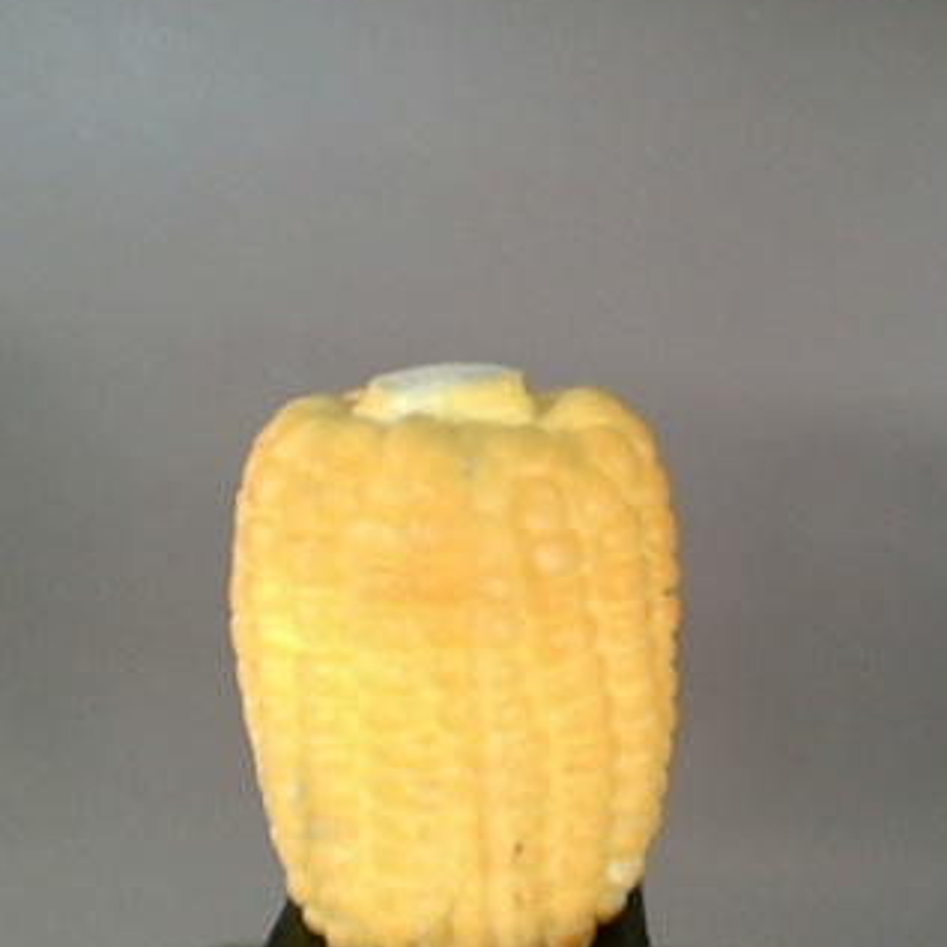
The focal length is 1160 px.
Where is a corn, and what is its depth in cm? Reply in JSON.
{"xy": [452, 554], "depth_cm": 11.2}
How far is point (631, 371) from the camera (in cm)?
48.1
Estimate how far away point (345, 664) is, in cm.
11.5
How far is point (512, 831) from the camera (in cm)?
11.8
